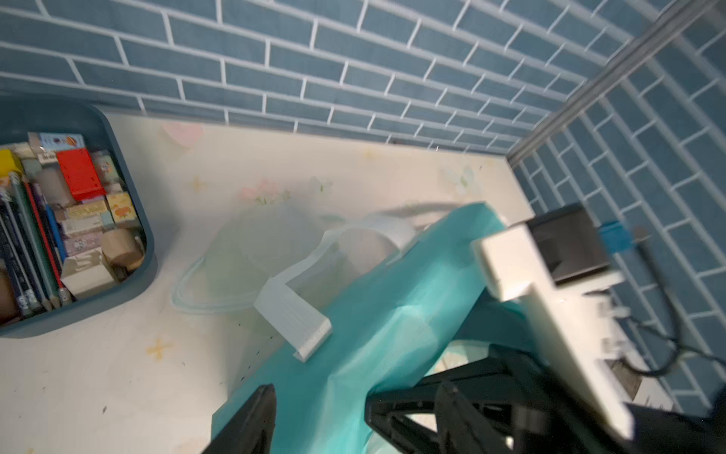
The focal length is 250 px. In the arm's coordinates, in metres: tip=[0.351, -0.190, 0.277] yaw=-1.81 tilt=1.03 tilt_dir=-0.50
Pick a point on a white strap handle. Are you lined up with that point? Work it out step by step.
White strap handle: at (296, 319)
Going straight down, the gripper lands at: (318, 389)
Gap right in the picture ≈ -0.013 m
Gap up in the picture ≈ 0.037 m
Picture right, in the arm's axes = (cos(yaw), sin(yaw)) = (cos(-1.81), sin(-1.81)) = (-0.237, -0.972)
Picture up, in the arm's axes = (-sin(yaw), cos(yaw)) = (0.972, -0.237)
Move = gap right × picture right + gap up × picture up = -0.013 × (-0.237, -0.972) + 0.037 × (0.972, -0.237) = (0.039, 0.004) m
Target = tip + move = (0.351, -0.190) + (0.039, 0.004) = (0.390, -0.186) m
Length of the move = √(0.039² + 0.004²) = 0.039 m
Lined up (within 0.02 m)? 0.039 ≥ 0.02, so no
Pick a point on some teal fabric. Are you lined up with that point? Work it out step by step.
Teal fabric: at (399, 313)
Going straight down, the gripper lands at: (318, 389)
Gap right in the picture ≈ 0.042 m
Gap up in the picture ≈ 0.037 m
Picture right, in the arm's axes = (cos(yaw), sin(yaw)) = (cos(-1.81), sin(-1.81)) = (-0.237, -0.972)
Picture up, in the arm's axes = (-sin(yaw), cos(yaw)) = (0.972, -0.237)
Move = gap right × picture right + gap up × picture up = 0.042 × (-0.237, -0.972) + 0.037 × (0.972, -0.237) = (0.026, -0.050) m
Target = tip + move = (0.351, -0.190) + (0.026, -0.050) = (0.377, -0.240) m
Length of the move = √(0.026² + (-0.050)²) = 0.056 m
Lined up (within 0.02 m)? 0.056 ≥ 0.02, so no
